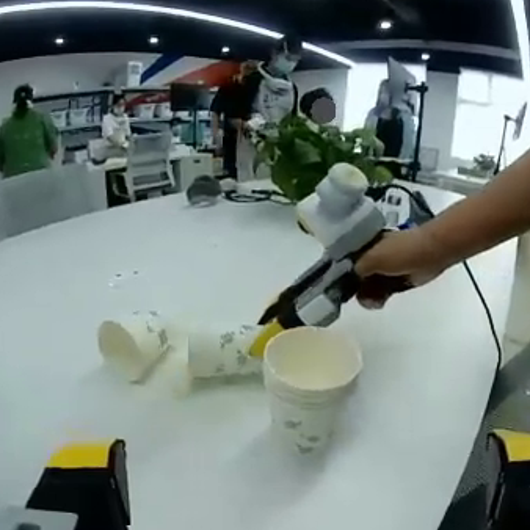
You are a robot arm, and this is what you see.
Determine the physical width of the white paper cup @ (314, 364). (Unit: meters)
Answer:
~0.062 meters.
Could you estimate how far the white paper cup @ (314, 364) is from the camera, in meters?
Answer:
~0.260 meters.
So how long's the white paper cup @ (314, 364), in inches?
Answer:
~3.7 inches.
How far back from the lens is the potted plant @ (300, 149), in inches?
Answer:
~31.3 inches.
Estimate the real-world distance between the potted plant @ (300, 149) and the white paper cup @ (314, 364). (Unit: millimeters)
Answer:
~675 millimeters.
